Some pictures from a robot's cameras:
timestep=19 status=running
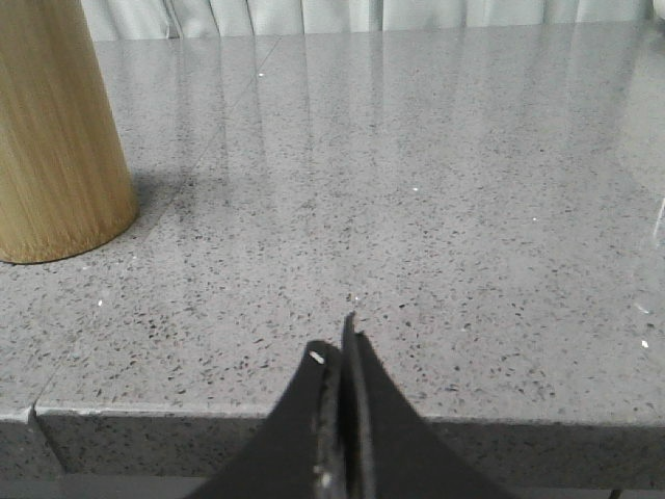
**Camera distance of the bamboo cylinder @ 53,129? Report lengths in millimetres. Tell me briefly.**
235 mm or so.

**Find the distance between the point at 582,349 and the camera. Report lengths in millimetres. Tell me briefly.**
195 mm, roughly.

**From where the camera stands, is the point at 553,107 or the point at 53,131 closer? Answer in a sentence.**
The closer one is the point at 53,131.

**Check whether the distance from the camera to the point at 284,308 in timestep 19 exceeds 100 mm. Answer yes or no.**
Yes

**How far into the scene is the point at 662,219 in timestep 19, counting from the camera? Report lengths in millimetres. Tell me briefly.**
Somewhere near 269 mm.

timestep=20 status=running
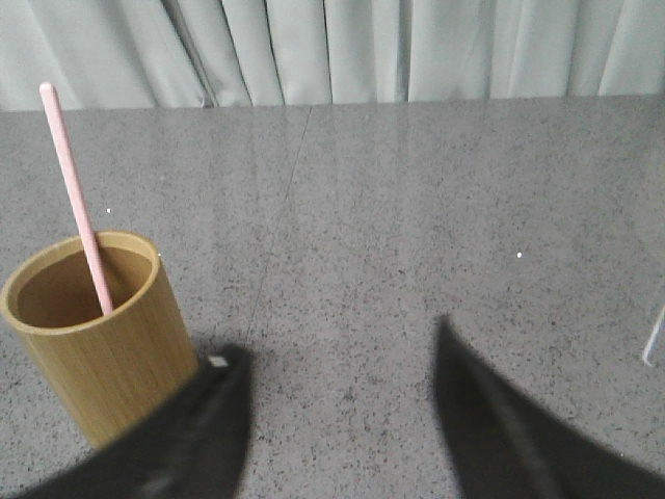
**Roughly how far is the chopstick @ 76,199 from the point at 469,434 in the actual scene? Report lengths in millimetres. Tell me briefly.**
About 270 mm.

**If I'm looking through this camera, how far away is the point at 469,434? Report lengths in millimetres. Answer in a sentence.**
I'd estimate 91 mm.

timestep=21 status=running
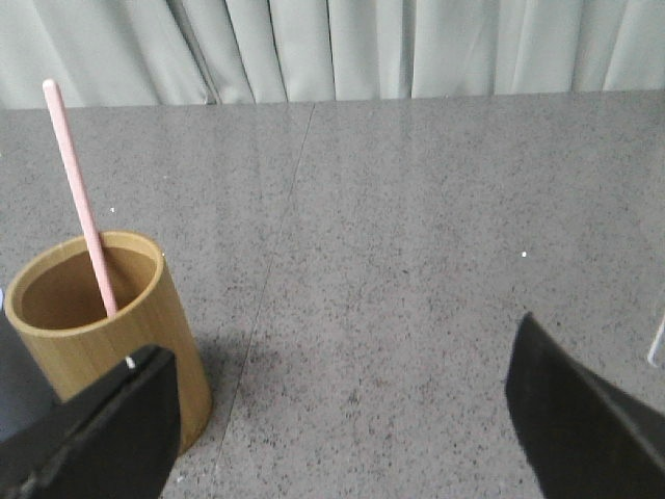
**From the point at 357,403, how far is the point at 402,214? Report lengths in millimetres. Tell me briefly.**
223 mm

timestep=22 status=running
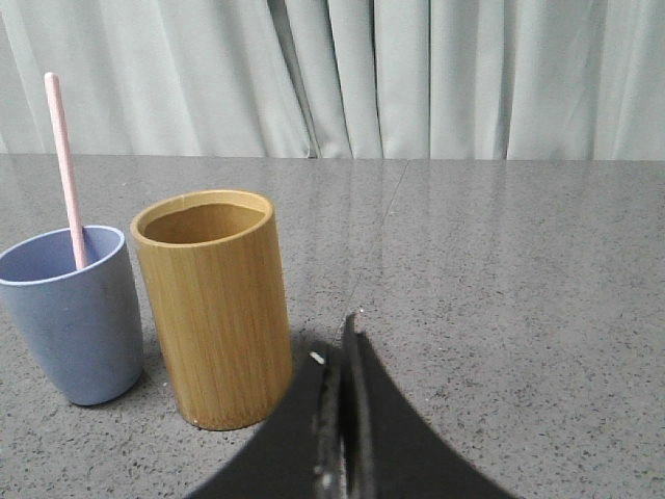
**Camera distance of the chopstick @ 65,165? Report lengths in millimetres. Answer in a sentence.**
I'd say 350 mm.

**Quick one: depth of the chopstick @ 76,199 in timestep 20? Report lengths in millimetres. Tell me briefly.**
Depth: 294 mm.

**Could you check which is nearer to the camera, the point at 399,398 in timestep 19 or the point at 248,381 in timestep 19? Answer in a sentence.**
It looks like the point at 399,398 in timestep 19 is nearer.

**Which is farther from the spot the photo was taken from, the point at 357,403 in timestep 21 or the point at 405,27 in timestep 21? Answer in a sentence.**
I'd go with the point at 405,27 in timestep 21.

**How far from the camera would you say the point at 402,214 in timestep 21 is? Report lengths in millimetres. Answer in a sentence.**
I'd estimate 520 mm.

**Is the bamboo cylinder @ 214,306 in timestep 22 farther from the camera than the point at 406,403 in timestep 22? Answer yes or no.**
Yes

